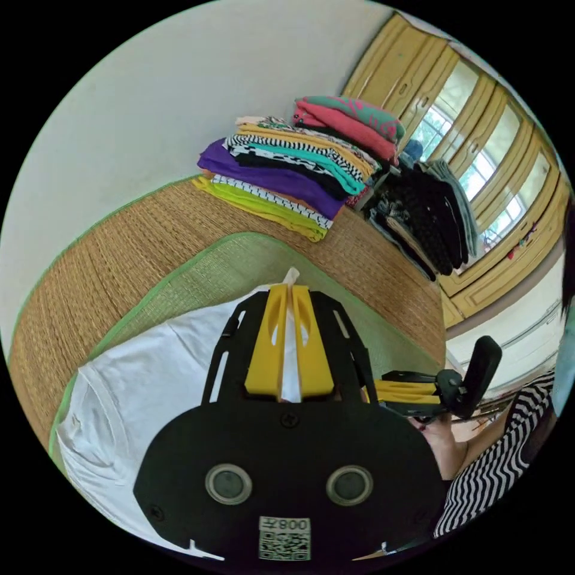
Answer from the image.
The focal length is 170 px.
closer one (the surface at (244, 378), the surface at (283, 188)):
the surface at (244, 378)
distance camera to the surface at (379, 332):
319 millimetres
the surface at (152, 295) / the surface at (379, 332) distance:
415 millimetres
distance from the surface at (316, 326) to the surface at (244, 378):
44 millimetres
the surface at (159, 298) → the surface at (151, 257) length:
84 millimetres
